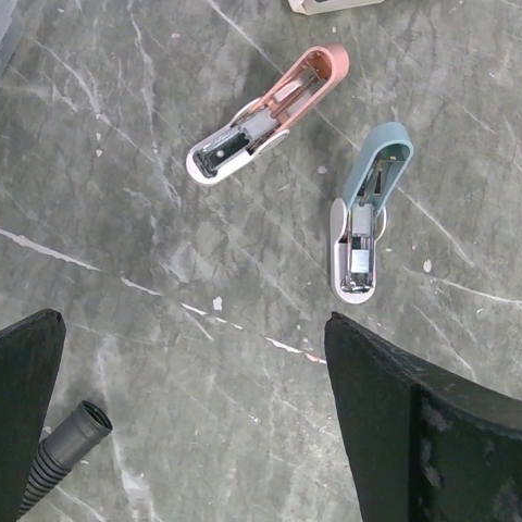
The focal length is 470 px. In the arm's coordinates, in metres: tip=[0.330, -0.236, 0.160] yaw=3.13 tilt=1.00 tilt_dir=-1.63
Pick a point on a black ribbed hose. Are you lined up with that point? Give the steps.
Black ribbed hose: pixel (85, 429)
Going straight down, the gripper lands at: (186, 318)
Gap right in the picture ≈ -0.056 m
Gap up in the picture ≈ -0.062 m
Picture right, in the arm's axes = (cos(yaw), sin(yaw)) = (cos(3.13), sin(3.13)) = (-1.000, 0.012)
Picture up, in the arm's axes = (-sin(yaw), cos(yaw)) = (-0.012, -1.000)
Move = gap right · picture right + gap up · picture up = -0.056 · (-1.000, 0.012) + (-0.062) · (-0.012, -1.000) = (0.057, 0.061) m
Goal = tip + move = (0.330, -0.236) + (0.057, 0.061) = (0.387, -0.175) m
Length of the move = √(0.057² + 0.061²) = 0.083 m
Lined up (within 0.02 m)? 0.083 ≥ 0.02, so no
